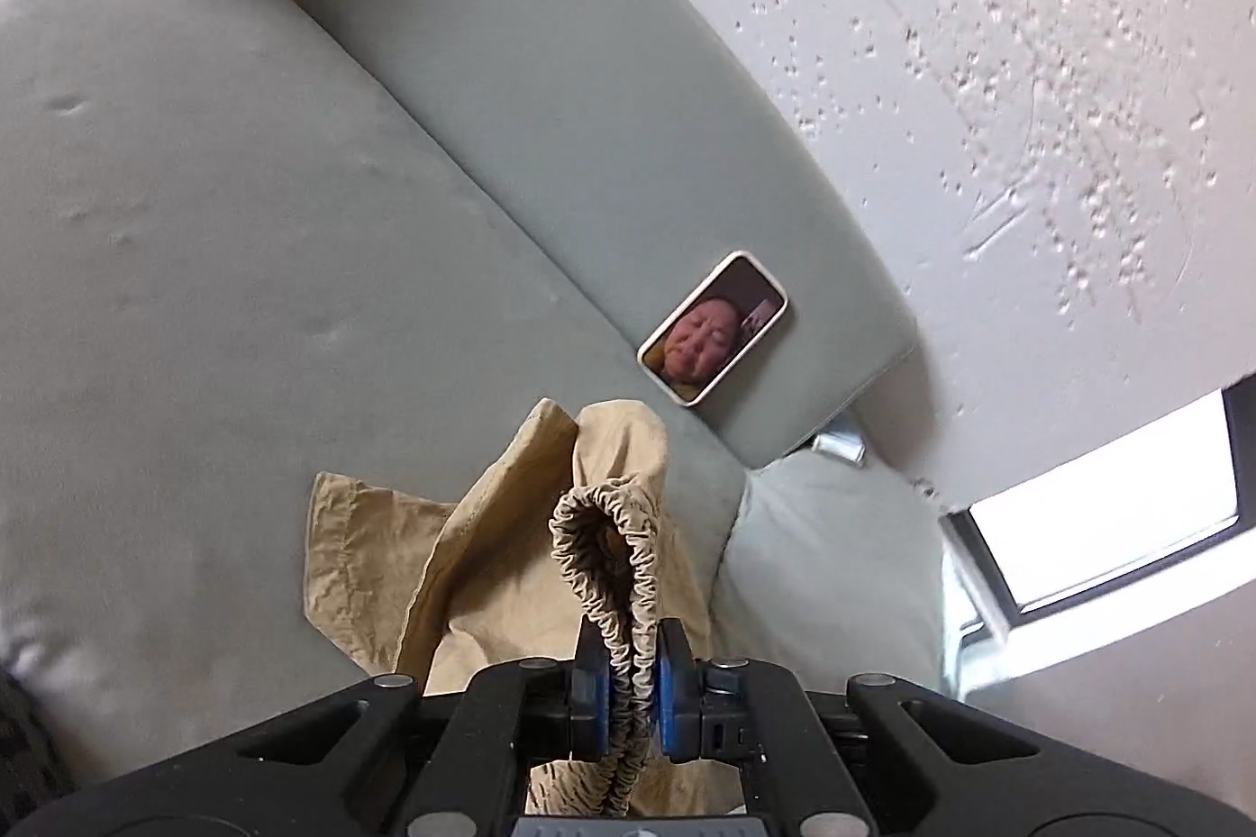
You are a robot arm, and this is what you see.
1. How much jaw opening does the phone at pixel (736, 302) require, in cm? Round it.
9 cm.
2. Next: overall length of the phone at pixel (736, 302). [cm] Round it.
17 cm.
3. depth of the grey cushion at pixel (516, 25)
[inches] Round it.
23 in.
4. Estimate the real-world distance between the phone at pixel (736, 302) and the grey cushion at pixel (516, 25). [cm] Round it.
39 cm.
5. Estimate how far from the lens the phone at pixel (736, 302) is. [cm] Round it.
71 cm.
